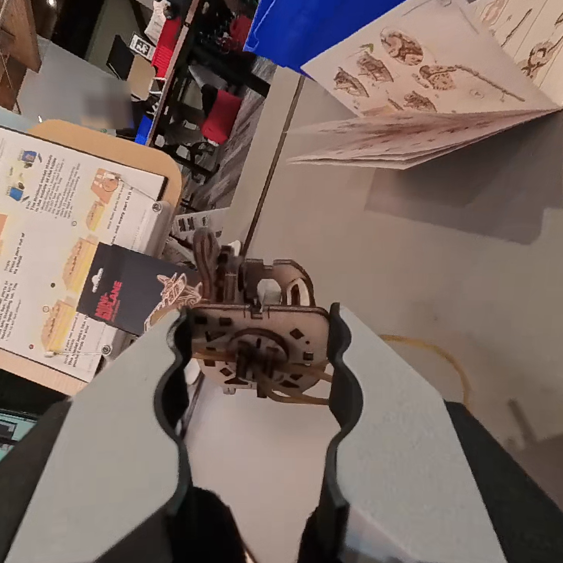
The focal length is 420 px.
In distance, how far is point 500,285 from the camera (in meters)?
0.218

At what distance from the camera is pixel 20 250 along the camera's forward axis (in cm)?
56.7

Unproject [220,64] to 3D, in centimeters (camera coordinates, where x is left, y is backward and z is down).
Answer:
(40.4, -295.4, -134.3)

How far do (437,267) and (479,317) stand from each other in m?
0.051

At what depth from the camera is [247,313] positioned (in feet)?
0.431

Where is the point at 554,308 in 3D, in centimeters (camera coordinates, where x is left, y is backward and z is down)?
(-11.7, -18.9, 1.3)

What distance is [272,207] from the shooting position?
576 mm

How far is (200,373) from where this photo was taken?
582 millimetres

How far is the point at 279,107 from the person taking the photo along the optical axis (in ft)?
2.362

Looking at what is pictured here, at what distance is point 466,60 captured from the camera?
0.236m

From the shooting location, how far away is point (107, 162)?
0.583m

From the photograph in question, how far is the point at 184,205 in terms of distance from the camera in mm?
4995

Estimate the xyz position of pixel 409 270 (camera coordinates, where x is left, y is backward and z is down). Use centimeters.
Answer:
(-8.2, -28.4, -0.5)
